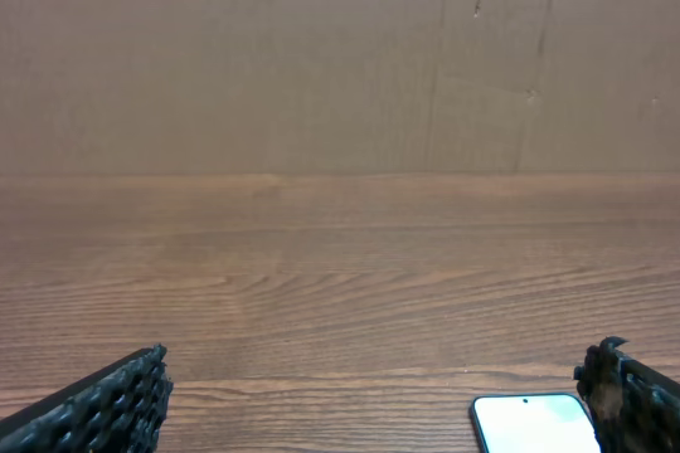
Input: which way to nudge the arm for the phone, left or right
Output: right
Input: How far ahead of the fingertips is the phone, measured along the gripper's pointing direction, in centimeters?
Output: 10.8 cm
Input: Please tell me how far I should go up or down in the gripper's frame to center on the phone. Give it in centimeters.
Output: 15.6 cm down
